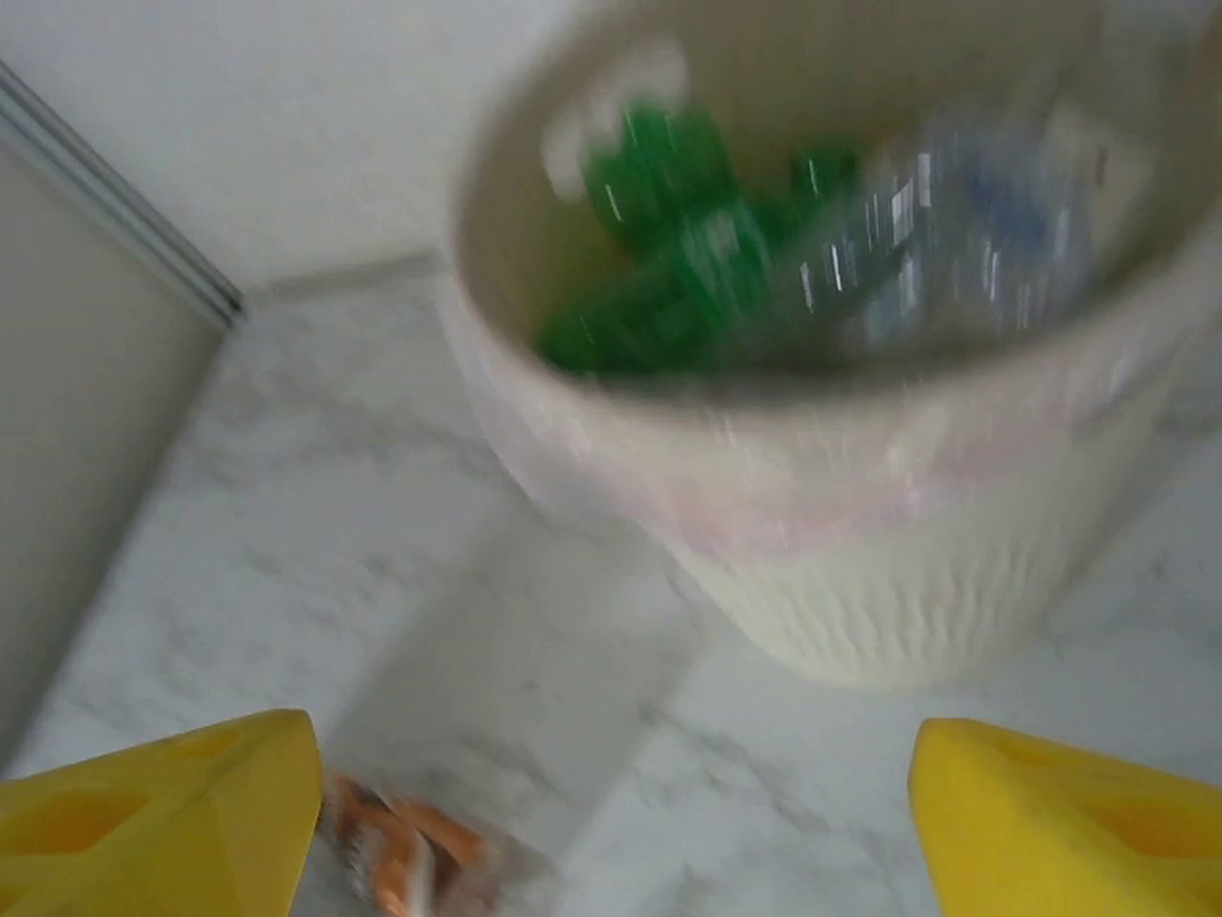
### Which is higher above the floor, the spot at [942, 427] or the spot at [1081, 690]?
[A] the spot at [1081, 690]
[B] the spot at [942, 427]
B

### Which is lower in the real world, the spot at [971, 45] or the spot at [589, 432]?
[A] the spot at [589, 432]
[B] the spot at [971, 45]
B

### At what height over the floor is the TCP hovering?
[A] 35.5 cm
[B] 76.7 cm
A

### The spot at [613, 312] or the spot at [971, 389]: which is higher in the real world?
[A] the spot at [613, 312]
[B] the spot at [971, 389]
B

